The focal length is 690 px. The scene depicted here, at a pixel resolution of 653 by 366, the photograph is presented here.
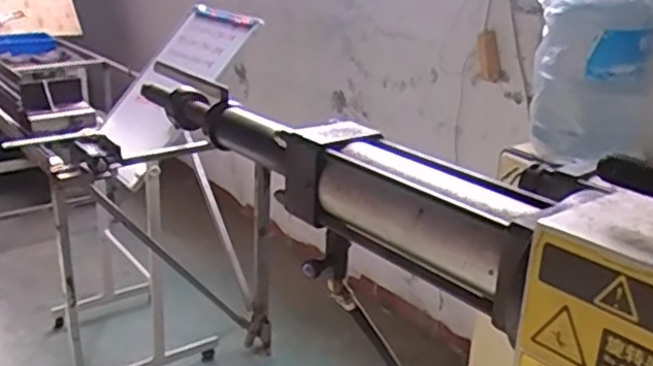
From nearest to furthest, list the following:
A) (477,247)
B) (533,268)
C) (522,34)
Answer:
(533,268) → (477,247) → (522,34)

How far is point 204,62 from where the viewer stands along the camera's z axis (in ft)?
8.538

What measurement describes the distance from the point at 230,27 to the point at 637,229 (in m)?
2.015

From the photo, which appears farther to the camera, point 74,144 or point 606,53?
point 74,144

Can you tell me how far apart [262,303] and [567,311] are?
2.133 m

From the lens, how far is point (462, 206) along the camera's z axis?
2.056ft

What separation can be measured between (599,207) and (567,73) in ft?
3.951

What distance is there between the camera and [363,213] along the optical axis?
751 mm

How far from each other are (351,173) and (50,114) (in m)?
1.697

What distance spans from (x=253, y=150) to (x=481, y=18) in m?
1.369

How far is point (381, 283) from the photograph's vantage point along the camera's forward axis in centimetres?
278.5

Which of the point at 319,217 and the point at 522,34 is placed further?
the point at 522,34

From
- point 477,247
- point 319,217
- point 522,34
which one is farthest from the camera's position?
point 522,34

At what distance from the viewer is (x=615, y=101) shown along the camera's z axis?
1654 millimetres

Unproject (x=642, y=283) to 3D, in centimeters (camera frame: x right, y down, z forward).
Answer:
(20.3, 6.5, 44.4)

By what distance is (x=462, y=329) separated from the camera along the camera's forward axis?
2564 mm

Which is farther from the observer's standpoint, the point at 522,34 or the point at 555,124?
the point at 522,34

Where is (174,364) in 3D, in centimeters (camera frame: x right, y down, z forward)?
(-53.8, 64.4, 242.4)

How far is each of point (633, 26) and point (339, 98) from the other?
141.4 cm

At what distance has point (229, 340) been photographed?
8.300ft

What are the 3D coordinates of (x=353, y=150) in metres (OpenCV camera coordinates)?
(0.030, -0.037, 0.777)

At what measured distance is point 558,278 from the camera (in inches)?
19.55

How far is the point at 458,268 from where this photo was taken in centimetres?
65.4
